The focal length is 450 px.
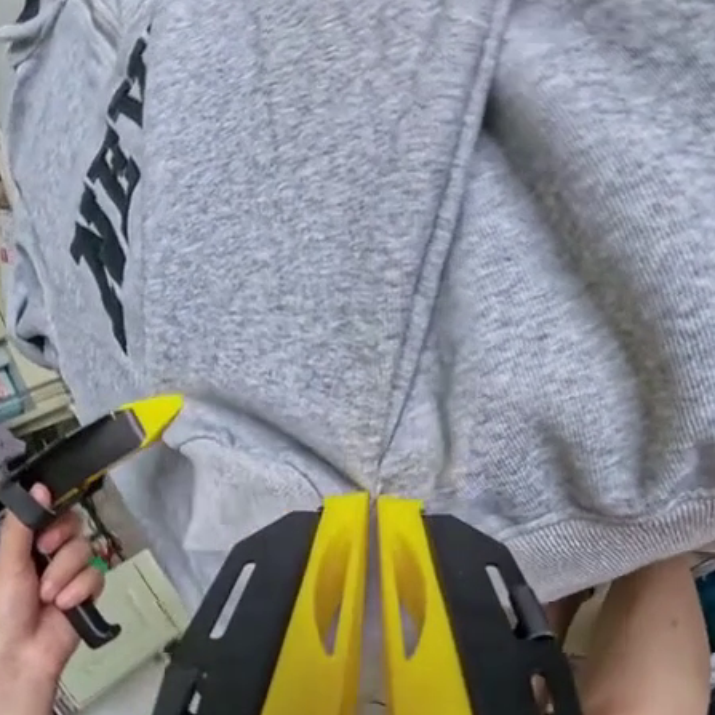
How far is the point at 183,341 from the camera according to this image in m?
0.20

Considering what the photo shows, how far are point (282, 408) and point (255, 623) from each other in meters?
0.11

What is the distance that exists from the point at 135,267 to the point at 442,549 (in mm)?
240

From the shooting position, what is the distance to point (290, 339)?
16.9cm

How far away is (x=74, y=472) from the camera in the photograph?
0.21m

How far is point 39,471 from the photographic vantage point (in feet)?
0.69

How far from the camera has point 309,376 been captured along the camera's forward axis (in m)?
0.17

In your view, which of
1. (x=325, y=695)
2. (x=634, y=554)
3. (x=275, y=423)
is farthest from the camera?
(x=275, y=423)

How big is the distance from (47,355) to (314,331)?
1.423 feet

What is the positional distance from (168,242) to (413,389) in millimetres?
136

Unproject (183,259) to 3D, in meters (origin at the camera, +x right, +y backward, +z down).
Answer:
(-0.077, -0.199, -0.047)

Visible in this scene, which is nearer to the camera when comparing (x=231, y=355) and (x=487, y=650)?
(x=487, y=650)

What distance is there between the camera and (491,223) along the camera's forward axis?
0.13 m

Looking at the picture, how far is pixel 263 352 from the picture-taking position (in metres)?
0.18

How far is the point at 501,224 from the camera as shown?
0.13 metres

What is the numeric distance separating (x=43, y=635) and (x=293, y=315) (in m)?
0.24

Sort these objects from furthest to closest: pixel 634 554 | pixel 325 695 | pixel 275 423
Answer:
pixel 275 423
pixel 634 554
pixel 325 695

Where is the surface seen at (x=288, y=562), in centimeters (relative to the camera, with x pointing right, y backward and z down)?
(-1.5, -8.9, 4.3)

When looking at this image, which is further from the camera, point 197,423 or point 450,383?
point 197,423

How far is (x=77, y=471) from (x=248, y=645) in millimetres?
195

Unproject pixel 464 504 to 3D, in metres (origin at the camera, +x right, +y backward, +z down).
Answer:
(0.035, -0.138, 0.046)

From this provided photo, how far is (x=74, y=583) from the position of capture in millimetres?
211

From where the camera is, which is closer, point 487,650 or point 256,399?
point 487,650
